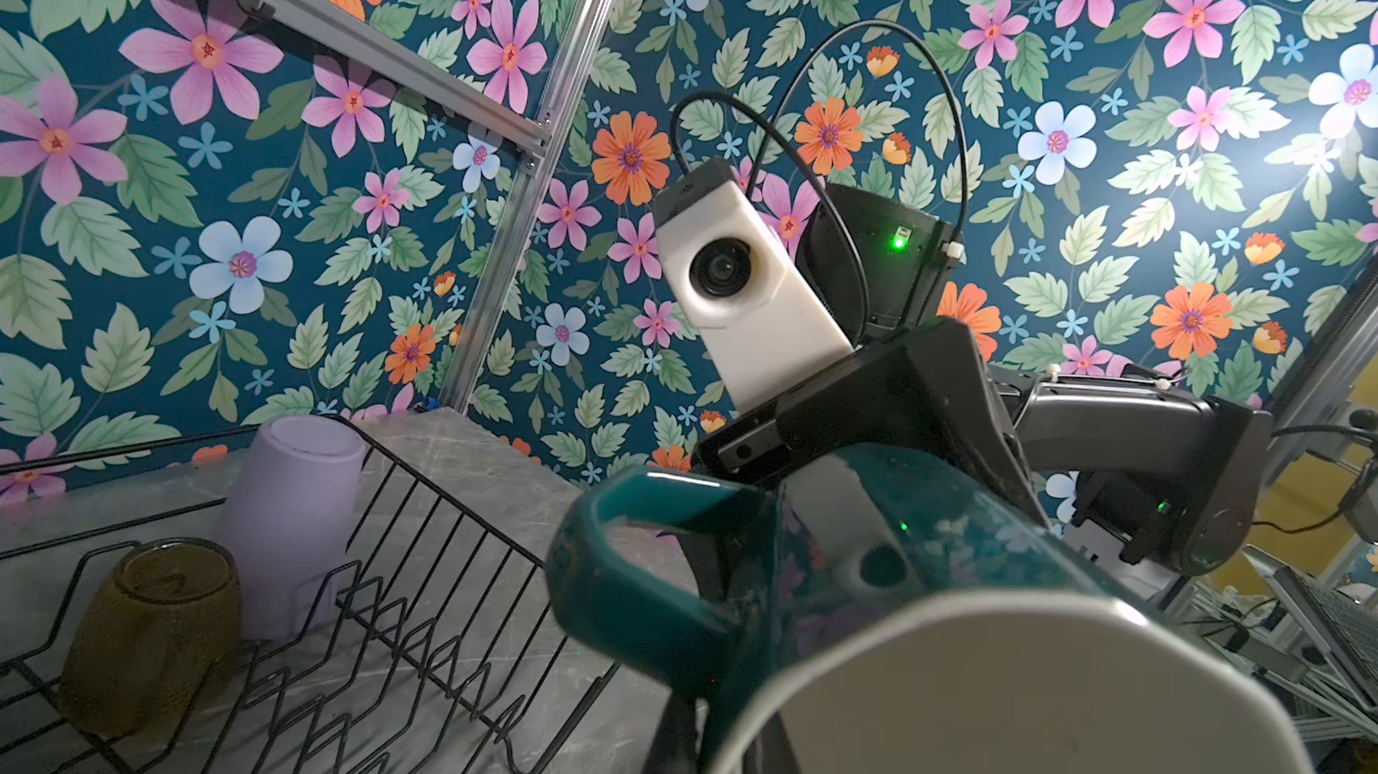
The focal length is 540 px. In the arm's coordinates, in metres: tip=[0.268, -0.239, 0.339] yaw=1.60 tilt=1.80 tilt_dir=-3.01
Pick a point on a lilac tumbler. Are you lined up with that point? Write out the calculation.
Lilac tumbler: at (282, 528)
Going straight down, the gripper lands at: (720, 724)
Offset right in the image: about -0.229 m
Offset up in the image: about 0.258 m
Image right, in the arm's axes = (cos(yaw), sin(yaw)) = (cos(1.60), sin(1.60)) = (-0.029, 1.000)
Image up, in the arm's axes = (-sin(yaw), cos(yaw)) = (-1.000, -0.029)
Move = offset right * image right + offset up * image up = -0.229 * (-0.029, 1.000) + 0.258 * (-1.000, -0.029) = (-0.251, -0.236) m
New position = tip + move = (0.268, -0.239) + (-0.251, -0.236) = (0.017, -0.475) m
Distance to move = sqrt((-0.251)^2 + (-0.236)^2) = 0.345 m
Lined up (within 0.02 m)? 0.345 >= 0.02, so no
